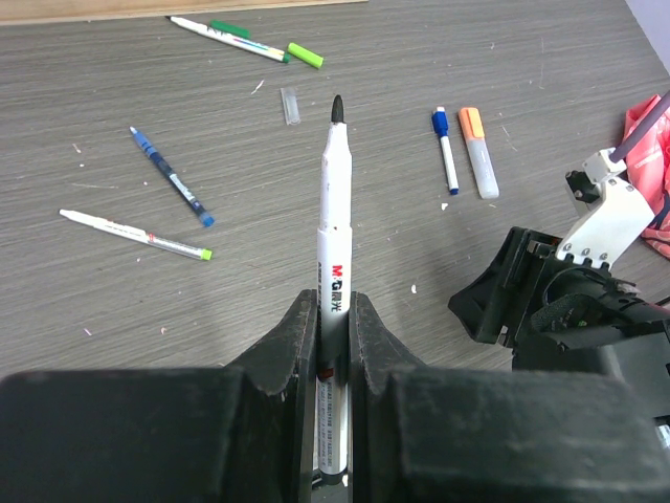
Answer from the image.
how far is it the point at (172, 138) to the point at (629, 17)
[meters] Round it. The distance is about 0.77 meters.
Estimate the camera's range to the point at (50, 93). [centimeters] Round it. Roughly 37 centimeters.
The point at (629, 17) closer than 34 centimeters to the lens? no
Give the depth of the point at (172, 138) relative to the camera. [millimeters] It's 394 millimeters away.
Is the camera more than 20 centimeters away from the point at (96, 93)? yes
